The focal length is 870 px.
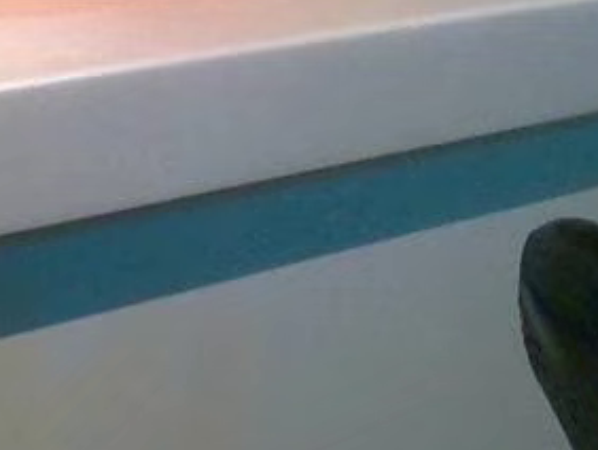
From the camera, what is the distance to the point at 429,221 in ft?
0.867

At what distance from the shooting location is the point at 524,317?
0.107 metres

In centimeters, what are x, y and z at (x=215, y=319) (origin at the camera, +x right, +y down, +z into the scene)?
(-2.4, 2.7, 24.6)

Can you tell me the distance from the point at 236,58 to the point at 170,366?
0.334ft

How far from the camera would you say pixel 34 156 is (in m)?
0.173

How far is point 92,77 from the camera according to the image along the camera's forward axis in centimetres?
17.2

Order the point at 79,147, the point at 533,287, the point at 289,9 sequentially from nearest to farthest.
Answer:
the point at 533,287, the point at 79,147, the point at 289,9

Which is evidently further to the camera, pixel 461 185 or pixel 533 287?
pixel 461 185

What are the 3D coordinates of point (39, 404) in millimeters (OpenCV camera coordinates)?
(-71, 50, 233)

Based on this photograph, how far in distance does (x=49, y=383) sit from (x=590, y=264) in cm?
17.4

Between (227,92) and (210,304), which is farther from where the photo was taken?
(210,304)

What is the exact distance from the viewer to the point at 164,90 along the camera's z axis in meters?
0.180

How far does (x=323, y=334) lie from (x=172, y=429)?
0.178ft

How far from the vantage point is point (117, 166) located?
0.601 feet

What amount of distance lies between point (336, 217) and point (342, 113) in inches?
1.87

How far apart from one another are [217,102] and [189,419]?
11.6cm

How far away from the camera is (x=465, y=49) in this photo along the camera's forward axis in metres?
0.213

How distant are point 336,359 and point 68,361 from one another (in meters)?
0.089

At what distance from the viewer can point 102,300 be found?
0.224 metres

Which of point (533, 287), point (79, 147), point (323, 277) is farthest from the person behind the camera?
point (323, 277)

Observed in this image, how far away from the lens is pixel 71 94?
17.1 centimetres

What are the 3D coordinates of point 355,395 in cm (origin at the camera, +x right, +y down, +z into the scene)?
(1.7, 5.6, 29.3)

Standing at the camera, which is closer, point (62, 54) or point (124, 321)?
point (62, 54)
